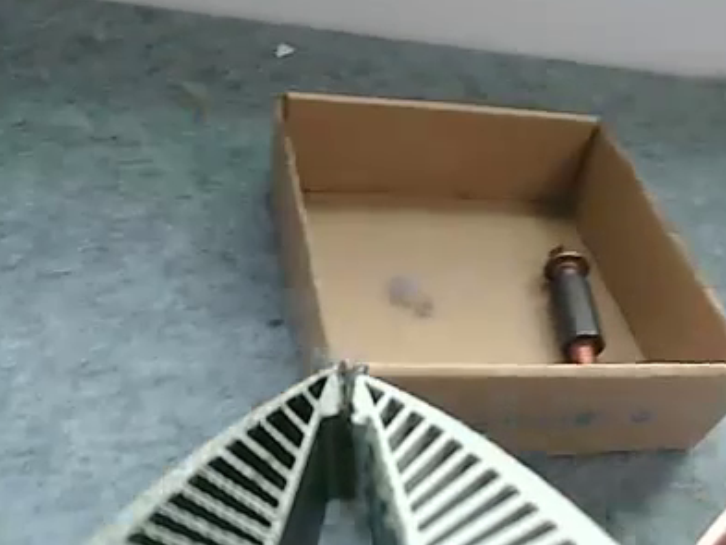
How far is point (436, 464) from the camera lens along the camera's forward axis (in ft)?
0.35

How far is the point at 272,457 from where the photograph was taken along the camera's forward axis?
4.27 inches

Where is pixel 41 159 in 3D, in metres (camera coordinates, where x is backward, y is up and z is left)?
(-0.365, 0.049, 0.138)

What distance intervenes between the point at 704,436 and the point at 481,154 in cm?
15.6

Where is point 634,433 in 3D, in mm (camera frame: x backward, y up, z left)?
(-302, -59, -100)

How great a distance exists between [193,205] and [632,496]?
0.21 m

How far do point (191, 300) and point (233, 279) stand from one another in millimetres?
20

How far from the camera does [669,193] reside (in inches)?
17.52

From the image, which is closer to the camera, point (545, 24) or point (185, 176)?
point (185, 176)

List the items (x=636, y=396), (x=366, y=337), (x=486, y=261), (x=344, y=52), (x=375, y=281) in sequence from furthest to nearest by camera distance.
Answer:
(x=344, y=52) → (x=486, y=261) → (x=375, y=281) → (x=366, y=337) → (x=636, y=396)

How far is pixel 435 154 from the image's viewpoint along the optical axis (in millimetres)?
381

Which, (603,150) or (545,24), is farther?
(545,24)

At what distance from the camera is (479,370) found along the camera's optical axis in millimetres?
257

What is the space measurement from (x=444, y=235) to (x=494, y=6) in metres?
0.19

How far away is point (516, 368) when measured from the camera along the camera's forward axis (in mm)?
261

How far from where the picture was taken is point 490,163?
391 mm

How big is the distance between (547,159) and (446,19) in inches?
5.86

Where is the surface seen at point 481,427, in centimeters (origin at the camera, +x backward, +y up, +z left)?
(-28.1, -5.2, -4.0)

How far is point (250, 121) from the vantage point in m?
0.42

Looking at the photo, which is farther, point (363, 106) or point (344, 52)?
point (344, 52)

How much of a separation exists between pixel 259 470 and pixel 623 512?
0.22 m

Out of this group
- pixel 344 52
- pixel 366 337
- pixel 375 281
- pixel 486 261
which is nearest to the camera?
pixel 366 337

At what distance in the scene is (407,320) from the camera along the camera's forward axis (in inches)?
13.30
